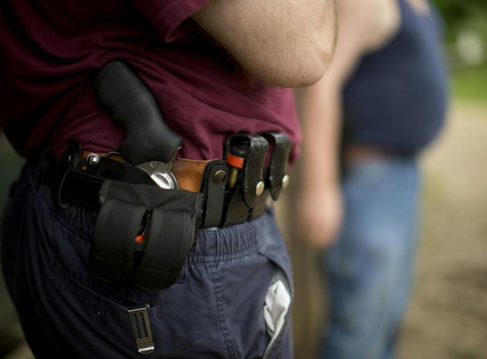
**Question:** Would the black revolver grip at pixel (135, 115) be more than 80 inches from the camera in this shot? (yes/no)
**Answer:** no

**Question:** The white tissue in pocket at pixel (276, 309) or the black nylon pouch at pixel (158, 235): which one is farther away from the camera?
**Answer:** The white tissue in pocket, I'd say.

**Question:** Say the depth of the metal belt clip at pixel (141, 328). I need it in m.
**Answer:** About 0.807 metres.

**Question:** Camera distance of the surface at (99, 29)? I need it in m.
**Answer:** I'd estimate 0.821 metres.

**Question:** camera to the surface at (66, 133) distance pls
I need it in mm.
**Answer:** Approximately 833 millimetres.

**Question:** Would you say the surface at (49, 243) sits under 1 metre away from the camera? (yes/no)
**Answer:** yes

